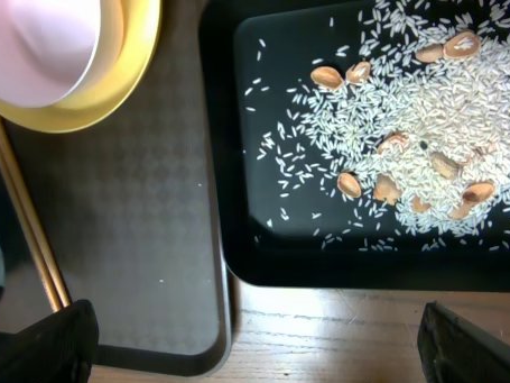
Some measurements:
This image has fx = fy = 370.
which object is farther from the fingertips, the cream-white bowl at <36, 48> or the black tray at <275, 257>? just the name please. Answer: the cream-white bowl
Which way, left or right, should the black tray at <275, 257> be dragged across the image to reach the yellow plate at <85, 107>? Answer: left
Image-space vertical direction needed to move the cream-white bowl at <36, 48> onto the yellow plate at <85, 107>: up or down? Answer: down
i'm wondering: would 5 inches forward take the fingertips past the yellow plate at <85, 107>? Return a boolean. Answer: false
